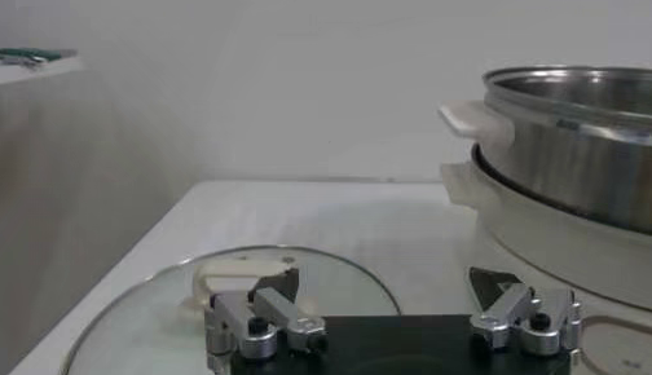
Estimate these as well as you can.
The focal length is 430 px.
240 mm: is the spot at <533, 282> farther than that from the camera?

Yes.

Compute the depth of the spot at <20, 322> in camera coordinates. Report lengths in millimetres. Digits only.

933

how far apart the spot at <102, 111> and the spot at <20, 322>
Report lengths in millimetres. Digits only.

518

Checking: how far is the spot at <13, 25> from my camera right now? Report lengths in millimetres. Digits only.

694

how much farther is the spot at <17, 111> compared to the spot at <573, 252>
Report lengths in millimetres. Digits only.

470

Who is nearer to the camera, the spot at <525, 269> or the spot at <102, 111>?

spot at <525, 269>

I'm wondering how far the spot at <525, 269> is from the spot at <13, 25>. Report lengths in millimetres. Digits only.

807

